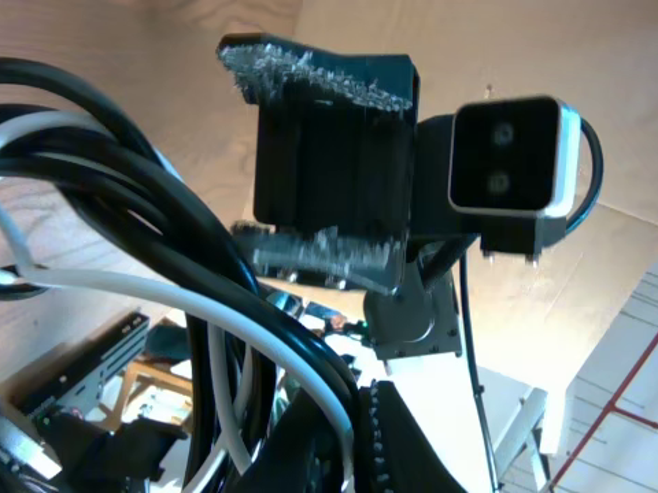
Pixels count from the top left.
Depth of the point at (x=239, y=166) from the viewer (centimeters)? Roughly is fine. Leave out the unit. 82
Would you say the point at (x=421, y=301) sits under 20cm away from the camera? No.
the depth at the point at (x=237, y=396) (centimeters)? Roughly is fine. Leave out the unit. 9
